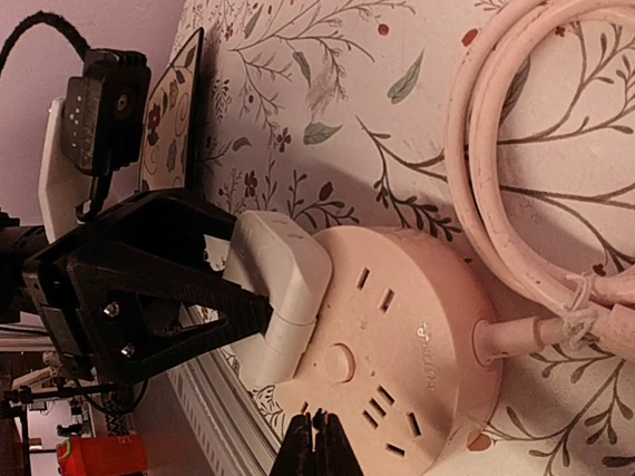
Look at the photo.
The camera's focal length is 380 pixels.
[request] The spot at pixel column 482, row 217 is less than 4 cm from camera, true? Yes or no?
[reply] No.
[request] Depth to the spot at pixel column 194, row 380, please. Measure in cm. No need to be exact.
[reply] 33 cm.
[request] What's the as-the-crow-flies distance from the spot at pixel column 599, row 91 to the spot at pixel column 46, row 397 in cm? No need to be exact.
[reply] 85 cm.
